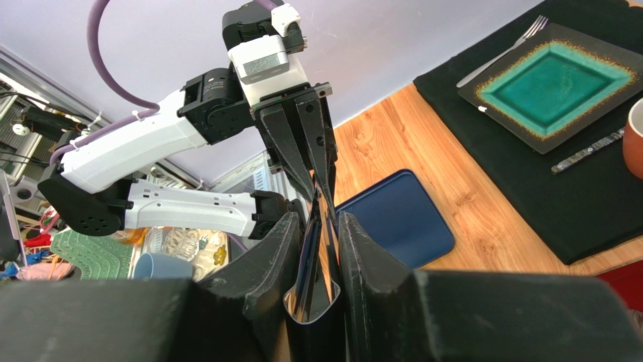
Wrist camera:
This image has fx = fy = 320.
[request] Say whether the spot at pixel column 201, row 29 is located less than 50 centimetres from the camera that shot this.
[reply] no
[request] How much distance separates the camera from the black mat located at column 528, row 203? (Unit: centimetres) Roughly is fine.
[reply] approx. 48 centimetres
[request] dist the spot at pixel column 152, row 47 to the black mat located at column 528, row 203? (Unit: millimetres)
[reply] approx. 716 millimetres
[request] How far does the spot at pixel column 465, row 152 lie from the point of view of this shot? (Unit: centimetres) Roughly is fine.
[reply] approx. 58 centimetres
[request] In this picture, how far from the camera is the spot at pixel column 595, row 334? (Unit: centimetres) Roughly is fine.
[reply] approx. 3 centimetres
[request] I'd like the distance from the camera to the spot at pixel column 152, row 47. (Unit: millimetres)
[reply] approx. 626 millimetres
